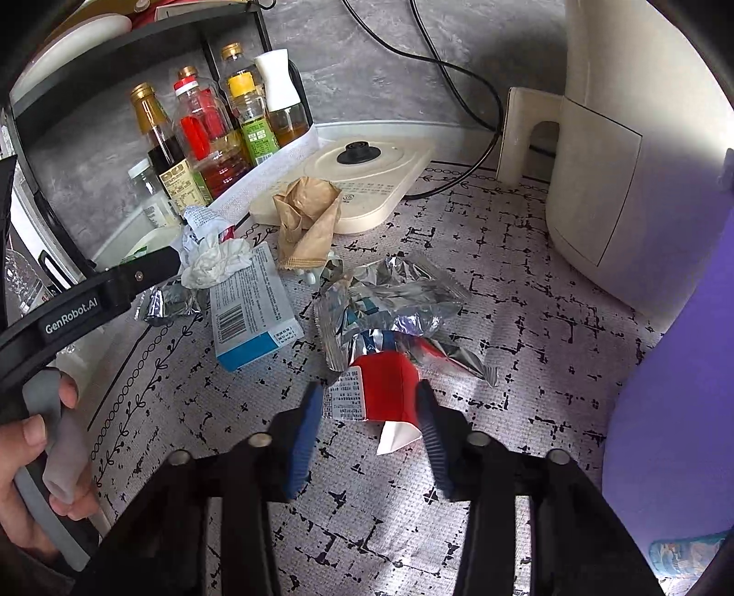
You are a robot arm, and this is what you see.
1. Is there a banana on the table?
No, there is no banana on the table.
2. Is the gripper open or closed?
It is open.
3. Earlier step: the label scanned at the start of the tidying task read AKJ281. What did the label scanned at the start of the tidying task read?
The label read AKJ281.
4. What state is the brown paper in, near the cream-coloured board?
Crumpled
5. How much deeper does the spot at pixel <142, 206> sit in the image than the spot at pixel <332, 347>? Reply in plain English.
The distance from the camera to the spot at pixel <142, 206> exceeds that to the spot at pixel <332, 347> by 0.185m.
